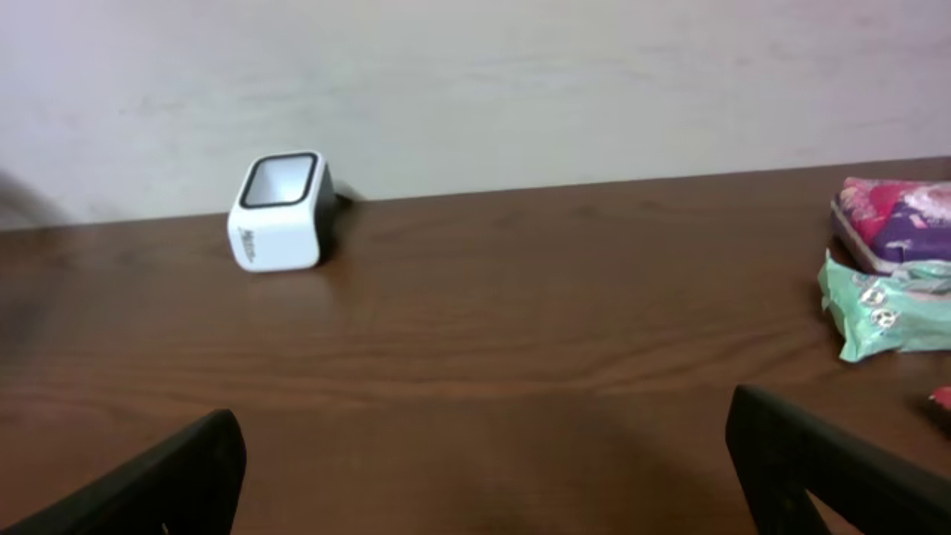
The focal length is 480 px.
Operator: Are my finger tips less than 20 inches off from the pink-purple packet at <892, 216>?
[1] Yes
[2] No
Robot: 1
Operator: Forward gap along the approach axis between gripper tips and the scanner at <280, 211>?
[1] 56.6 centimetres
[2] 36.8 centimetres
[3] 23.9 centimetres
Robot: 2
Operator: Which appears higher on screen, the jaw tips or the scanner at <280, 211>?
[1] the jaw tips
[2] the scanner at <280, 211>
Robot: 2
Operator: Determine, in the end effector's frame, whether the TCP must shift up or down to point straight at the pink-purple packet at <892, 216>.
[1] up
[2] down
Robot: 2
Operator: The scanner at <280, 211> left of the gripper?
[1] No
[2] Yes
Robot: 2
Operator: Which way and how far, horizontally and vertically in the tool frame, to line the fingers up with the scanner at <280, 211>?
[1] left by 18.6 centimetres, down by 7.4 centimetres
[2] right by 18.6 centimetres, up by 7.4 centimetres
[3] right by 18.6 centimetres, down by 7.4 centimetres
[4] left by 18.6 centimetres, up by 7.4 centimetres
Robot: 1
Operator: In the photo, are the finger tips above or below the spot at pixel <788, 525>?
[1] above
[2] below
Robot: 1
